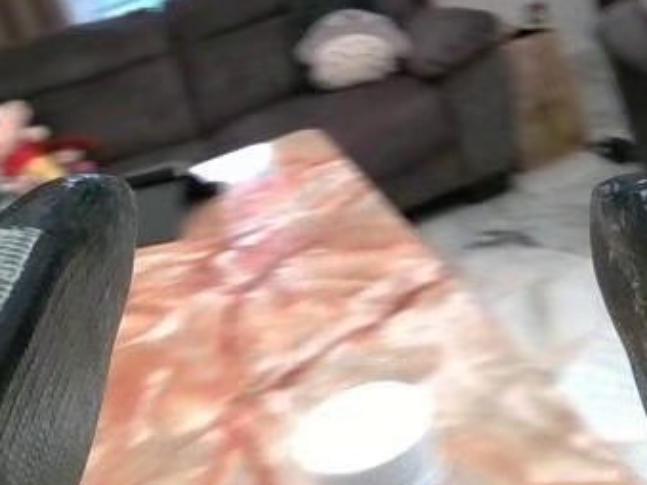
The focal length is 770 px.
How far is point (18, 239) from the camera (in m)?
0.073
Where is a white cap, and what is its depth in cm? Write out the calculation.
Pixel: (365, 445)
Edge pixels: (295, 462), (434, 444)
Size in pixels = √((434 − 295)² + (462 − 444)²) = 140 px
Physical size ≈ 3.1 cm
Depth = focal length × physical size ÷ size in pixels = 770 × 3.1 ÷ 140 = 17.1 cm
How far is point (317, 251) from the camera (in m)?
0.615
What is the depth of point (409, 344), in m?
0.449
